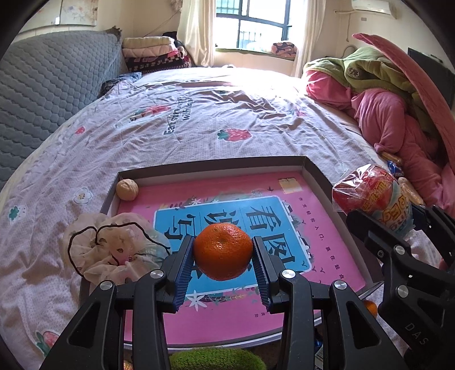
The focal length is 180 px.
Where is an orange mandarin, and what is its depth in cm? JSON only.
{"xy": [223, 250], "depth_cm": 9.8}
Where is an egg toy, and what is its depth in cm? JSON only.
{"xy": [372, 195], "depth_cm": 8.5}
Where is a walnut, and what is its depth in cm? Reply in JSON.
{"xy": [127, 189], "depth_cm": 21.2}
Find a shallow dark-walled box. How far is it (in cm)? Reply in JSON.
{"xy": [216, 164], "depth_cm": 25.5}
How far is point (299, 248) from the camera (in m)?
0.181
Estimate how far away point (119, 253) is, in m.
0.144
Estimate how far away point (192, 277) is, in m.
0.158
